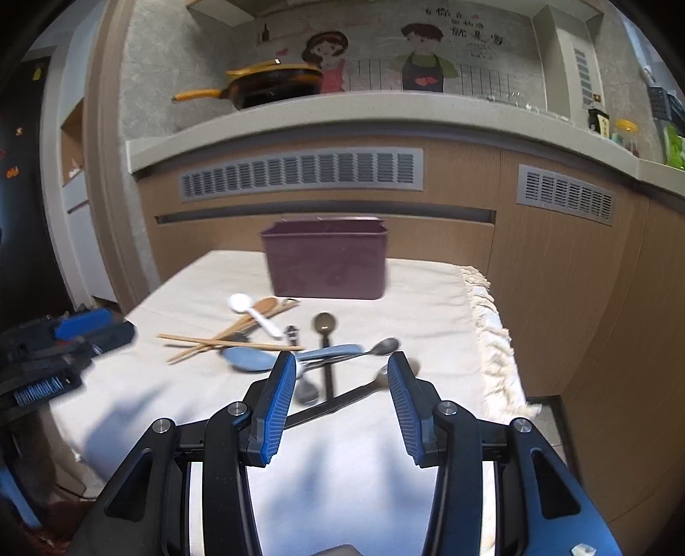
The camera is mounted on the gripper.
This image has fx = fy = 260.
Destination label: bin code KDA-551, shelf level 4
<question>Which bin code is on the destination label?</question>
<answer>The bin code is KDA-551.</answer>
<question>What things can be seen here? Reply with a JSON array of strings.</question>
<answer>["black and blue gripper", "table with a cream cloth", "spoons", "wooden sticks", "dark purple container", "pan", "vent grilles", "wooden cabinets", "countertop", "cartoon wall decorations"]</answer>
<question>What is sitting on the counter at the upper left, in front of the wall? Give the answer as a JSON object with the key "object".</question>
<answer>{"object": "dark pan with a yellow-orange handle"}</answer>
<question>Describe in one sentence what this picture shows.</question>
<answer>A robot gripper is held over a cloth-covered table with a pile of spoons and other utensils on it, in a kitchen with wooden cabinets.</answer>
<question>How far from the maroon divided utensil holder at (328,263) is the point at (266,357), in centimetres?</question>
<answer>16.2 cm</answer>
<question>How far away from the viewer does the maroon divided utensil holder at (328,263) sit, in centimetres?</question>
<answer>37.9 cm</answer>
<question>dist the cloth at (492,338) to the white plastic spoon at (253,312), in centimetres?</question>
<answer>32.7 cm</answer>
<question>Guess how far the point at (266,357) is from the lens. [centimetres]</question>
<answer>28.8 cm</answer>
